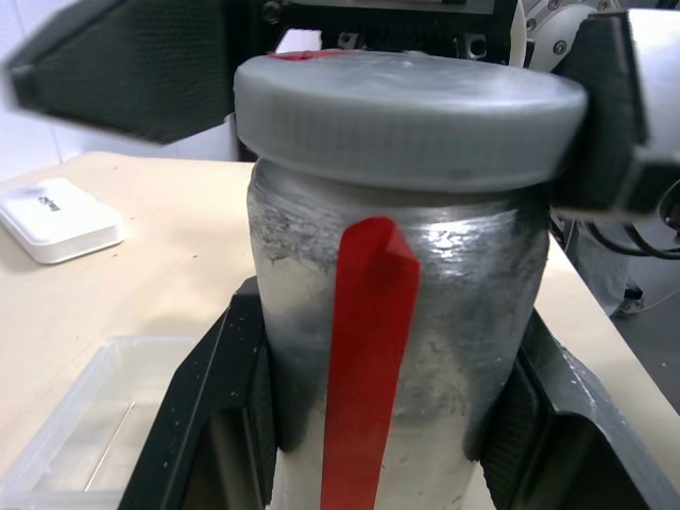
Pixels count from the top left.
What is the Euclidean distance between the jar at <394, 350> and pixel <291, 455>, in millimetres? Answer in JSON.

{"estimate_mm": 34}

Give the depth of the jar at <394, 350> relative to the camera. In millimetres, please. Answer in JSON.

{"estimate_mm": 57}

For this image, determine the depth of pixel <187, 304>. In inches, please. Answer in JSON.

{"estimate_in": 13.3}

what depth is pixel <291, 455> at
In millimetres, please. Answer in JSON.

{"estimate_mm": 75}

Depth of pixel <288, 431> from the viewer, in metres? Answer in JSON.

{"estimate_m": 0.073}

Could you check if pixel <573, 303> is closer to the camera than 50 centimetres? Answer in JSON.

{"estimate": true}

